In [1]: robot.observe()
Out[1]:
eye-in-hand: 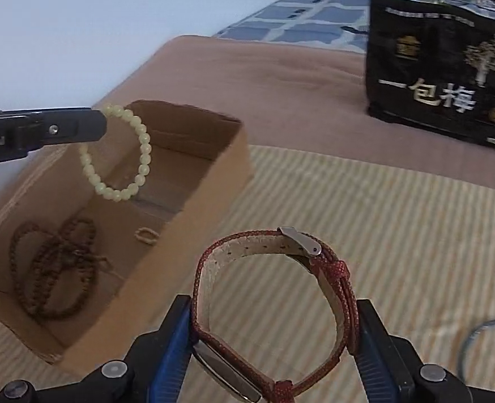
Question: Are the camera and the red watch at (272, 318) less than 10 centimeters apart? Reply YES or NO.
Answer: NO

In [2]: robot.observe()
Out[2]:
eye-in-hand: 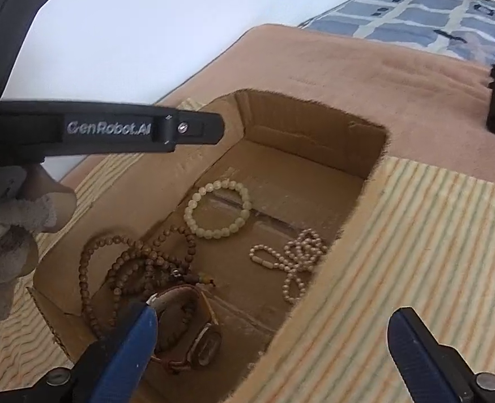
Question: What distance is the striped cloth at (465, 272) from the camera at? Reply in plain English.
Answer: I'd say 21.6 centimeters.

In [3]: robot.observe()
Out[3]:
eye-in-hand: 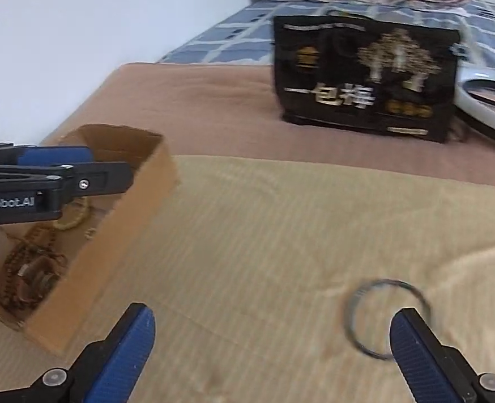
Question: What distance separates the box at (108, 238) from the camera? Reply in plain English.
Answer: Depth: 31.0 centimeters.

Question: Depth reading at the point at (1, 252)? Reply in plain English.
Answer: The depth is 34.7 centimeters.

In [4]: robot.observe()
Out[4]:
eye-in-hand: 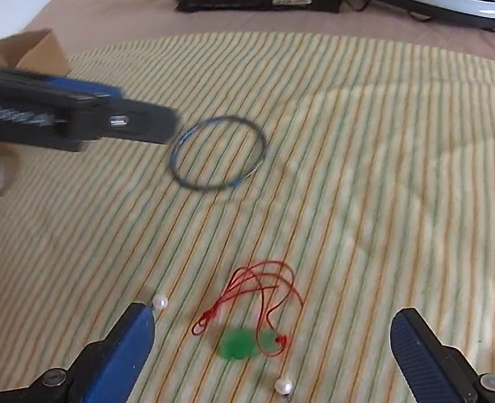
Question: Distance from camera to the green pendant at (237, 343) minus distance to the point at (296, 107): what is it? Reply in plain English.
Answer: -9.3 centimeters.

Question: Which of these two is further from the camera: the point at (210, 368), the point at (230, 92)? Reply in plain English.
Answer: The point at (230, 92), I'd say.

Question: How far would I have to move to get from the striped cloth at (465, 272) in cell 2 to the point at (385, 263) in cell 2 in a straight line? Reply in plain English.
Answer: It comes to 6.3 centimeters.

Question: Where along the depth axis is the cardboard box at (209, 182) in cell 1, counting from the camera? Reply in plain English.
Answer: 27.2 centimeters from the camera.

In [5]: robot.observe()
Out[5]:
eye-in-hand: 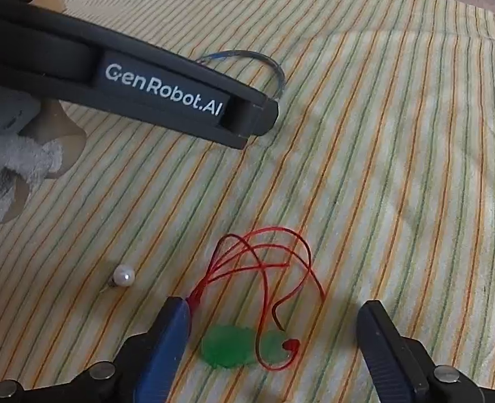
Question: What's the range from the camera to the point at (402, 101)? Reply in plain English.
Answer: Close to 16.7 centimeters.

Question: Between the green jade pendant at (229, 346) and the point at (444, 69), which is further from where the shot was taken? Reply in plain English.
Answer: It would be the point at (444, 69).

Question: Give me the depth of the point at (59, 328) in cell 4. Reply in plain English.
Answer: That's 18.7 centimeters.

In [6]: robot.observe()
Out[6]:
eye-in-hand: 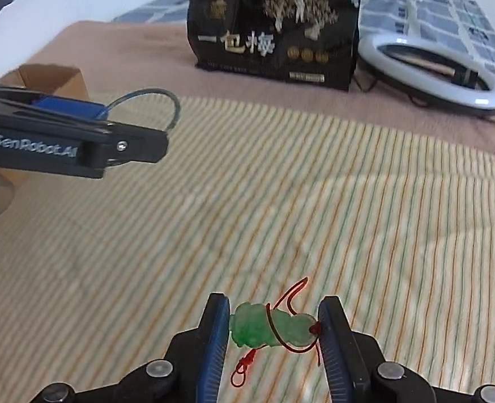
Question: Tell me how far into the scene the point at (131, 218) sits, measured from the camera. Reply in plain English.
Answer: About 29.7 centimeters.

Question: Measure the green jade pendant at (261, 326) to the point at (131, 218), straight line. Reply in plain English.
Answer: Approximately 21.1 centimeters.

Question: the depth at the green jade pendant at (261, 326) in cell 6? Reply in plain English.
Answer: About 11.8 centimeters.

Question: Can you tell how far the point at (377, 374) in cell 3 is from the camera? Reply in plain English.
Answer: Maybe 22.0 centimeters.

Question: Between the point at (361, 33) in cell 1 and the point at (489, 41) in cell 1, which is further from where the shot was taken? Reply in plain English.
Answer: the point at (361, 33) in cell 1

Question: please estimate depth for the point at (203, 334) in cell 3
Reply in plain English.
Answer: The depth is 27.0 centimeters.

